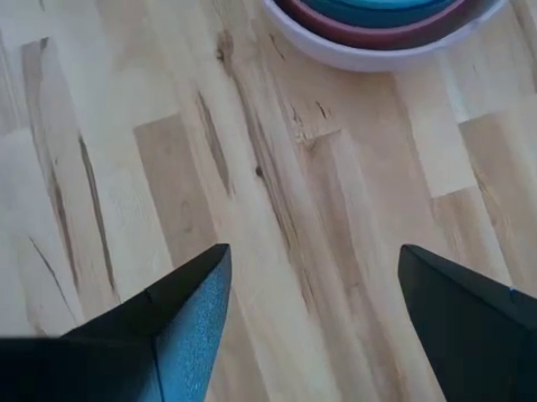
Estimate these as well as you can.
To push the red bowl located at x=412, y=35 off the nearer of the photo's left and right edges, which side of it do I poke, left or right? left
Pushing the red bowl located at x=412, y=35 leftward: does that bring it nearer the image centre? yes
